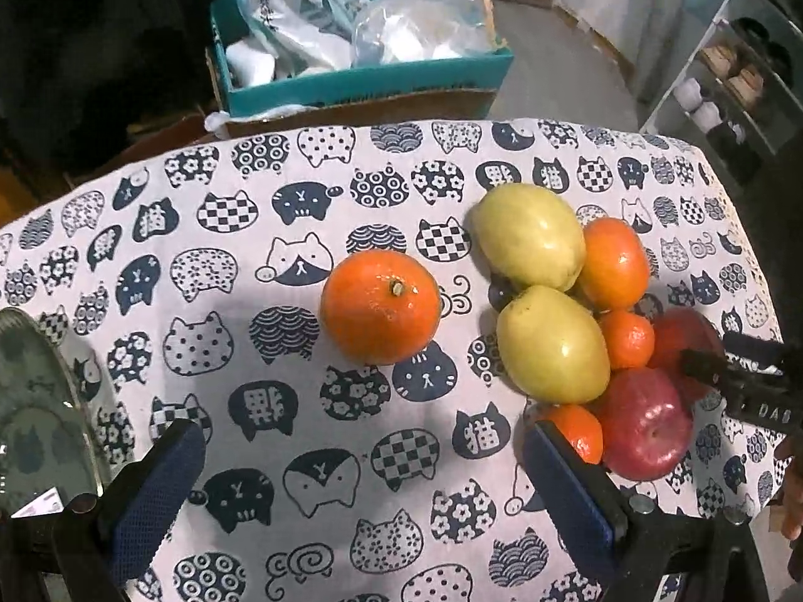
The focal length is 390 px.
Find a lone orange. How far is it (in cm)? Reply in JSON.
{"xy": [378, 307], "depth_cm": 18.5}
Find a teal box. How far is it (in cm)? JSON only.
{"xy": [364, 75], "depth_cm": 34.5}
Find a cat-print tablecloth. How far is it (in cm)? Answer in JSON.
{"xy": [300, 514], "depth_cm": 18.2}
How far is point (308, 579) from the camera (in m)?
0.167
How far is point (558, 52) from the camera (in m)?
1.016
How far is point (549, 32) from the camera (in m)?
1.079
